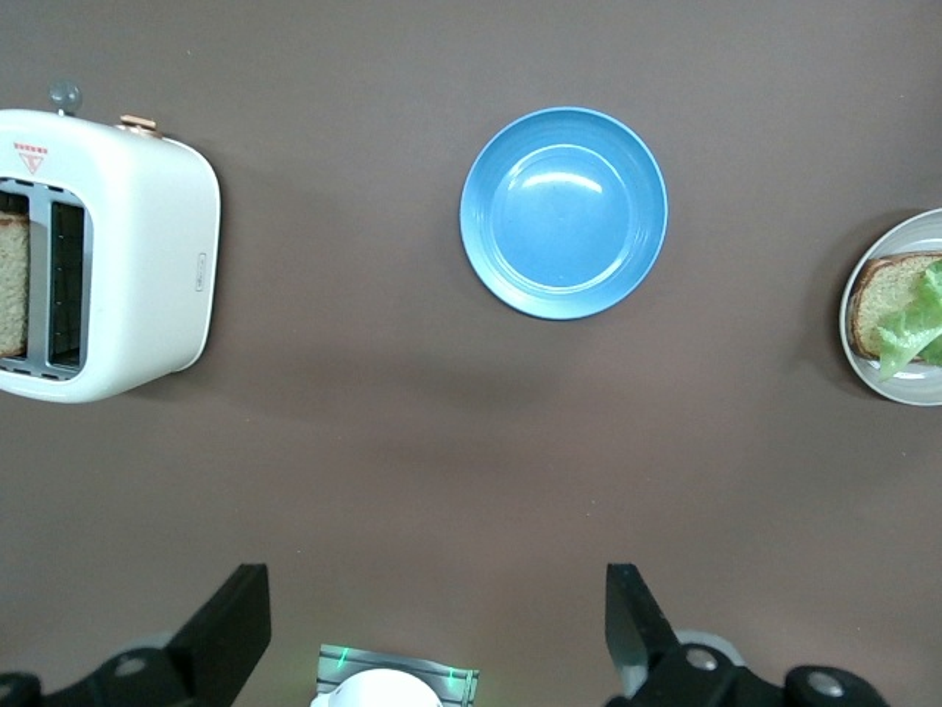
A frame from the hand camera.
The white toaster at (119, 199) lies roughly 0.412 meters from the fingertips.
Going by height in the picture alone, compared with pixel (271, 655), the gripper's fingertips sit higher.
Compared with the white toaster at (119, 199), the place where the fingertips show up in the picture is lower.
